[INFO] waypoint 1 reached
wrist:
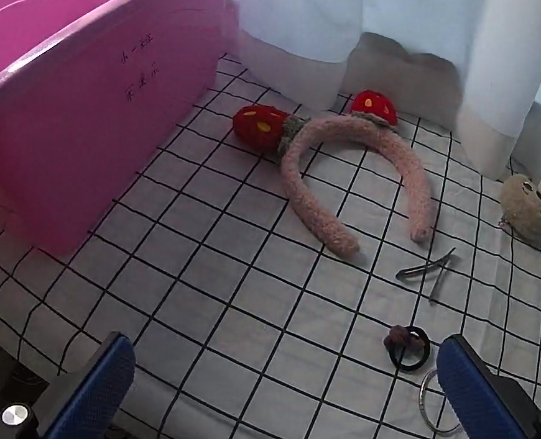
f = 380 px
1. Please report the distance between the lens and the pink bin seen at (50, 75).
About 7.2 inches.
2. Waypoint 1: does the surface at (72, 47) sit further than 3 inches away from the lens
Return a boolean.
True
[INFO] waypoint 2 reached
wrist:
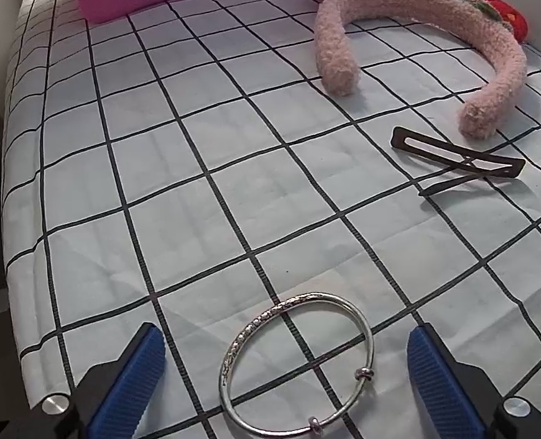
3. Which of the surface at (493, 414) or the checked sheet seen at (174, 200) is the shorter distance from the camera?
The surface at (493, 414).
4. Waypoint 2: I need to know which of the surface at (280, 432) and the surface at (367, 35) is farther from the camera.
The surface at (367, 35).
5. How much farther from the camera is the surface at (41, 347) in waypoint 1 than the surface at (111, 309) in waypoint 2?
5.0 inches.
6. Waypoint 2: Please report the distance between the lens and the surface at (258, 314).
About 4.9 inches.
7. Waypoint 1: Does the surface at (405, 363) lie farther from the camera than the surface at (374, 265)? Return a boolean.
False
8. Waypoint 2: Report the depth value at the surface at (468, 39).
About 9.6 inches.
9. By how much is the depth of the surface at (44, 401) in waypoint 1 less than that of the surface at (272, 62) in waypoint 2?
6.1 inches.
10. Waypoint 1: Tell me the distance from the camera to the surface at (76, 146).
About 9.6 inches.
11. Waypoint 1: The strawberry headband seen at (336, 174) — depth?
About 14.9 inches.
